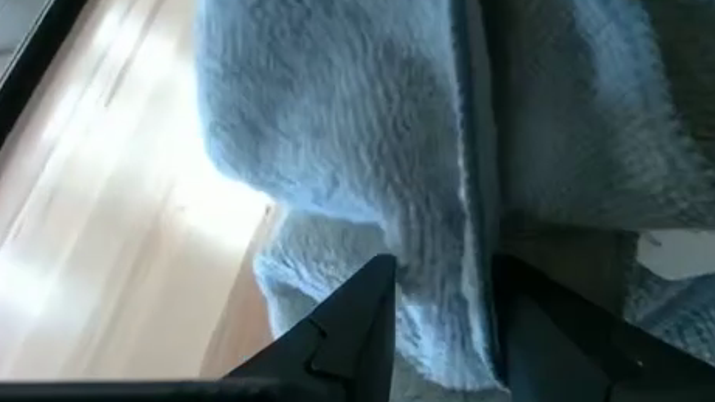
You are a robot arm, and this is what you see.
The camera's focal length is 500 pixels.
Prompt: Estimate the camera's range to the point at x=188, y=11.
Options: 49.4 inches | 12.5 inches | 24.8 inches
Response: 12.5 inches

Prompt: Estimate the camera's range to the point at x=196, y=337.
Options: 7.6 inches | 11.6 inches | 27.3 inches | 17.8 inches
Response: 7.6 inches

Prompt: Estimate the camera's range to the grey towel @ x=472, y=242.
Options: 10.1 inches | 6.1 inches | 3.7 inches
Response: 3.7 inches

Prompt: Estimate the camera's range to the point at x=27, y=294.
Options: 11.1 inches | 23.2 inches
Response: 11.1 inches

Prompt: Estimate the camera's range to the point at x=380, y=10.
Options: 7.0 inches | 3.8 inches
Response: 3.8 inches

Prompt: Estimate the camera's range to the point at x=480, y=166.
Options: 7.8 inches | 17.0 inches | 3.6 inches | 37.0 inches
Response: 3.6 inches

